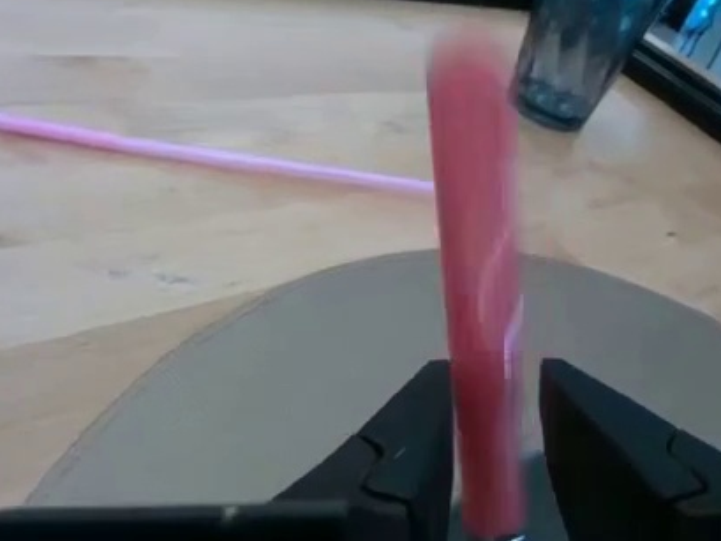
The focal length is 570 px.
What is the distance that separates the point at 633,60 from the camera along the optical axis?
0.538 m

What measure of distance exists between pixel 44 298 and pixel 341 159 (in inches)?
6.23

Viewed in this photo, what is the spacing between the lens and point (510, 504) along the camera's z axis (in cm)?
9.9

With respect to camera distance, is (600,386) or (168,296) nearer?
(600,386)

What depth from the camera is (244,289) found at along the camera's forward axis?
231 millimetres

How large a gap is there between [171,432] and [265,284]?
7.2 centimetres

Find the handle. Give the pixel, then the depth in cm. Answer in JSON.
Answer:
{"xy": [473, 474], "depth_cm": 10.0}

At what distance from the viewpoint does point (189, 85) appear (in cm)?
33.4

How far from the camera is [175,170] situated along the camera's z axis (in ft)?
0.904

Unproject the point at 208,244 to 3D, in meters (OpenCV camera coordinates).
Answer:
(-0.061, -0.011, 0.246)

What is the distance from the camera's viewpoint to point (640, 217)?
34.5 cm

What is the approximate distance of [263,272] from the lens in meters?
0.240

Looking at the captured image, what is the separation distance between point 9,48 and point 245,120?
12.2 centimetres

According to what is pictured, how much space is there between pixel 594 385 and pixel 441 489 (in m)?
0.030

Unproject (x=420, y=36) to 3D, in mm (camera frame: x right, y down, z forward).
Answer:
(51, -196, 477)

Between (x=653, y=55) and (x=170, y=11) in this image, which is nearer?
(x=170, y=11)

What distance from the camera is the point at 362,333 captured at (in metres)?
0.226

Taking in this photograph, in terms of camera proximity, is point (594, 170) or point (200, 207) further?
point (594, 170)
